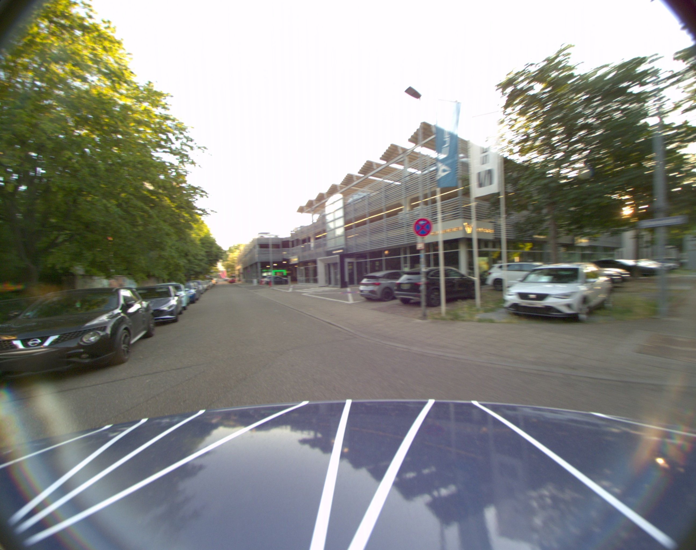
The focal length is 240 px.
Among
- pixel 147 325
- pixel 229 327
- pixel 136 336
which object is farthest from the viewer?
pixel 229 327

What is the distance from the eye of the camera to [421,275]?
1005 cm

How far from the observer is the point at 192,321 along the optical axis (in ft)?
33.3

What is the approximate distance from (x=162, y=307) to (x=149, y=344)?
8.67 ft

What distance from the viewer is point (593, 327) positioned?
616cm

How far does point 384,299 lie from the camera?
12.5m

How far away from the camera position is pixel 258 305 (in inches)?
591

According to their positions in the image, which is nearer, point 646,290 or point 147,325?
point 147,325

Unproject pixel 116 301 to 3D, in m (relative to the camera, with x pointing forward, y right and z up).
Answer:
(5.54, -5.29, -0.53)

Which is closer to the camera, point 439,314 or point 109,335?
point 109,335

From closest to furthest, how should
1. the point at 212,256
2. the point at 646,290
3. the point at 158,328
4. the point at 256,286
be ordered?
the point at 158,328, the point at 646,290, the point at 256,286, the point at 212,256

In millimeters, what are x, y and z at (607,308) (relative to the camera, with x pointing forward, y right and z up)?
(7521, 7942, -939)

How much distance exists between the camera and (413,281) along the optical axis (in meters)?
10.4

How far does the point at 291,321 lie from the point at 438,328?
5.31 meters

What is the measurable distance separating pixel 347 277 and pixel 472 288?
44.6 feet

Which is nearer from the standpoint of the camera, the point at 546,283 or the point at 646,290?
the point at 546,283

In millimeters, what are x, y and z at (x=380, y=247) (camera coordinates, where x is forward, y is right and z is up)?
(20500, 2644, 2565)

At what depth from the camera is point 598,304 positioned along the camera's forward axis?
685 centimetres

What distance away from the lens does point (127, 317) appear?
18.2 feet

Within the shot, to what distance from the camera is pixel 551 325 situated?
21.6 feet

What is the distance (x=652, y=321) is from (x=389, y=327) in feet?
22.8

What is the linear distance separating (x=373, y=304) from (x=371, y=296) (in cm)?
44

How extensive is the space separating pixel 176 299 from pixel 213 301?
8895 millimetres
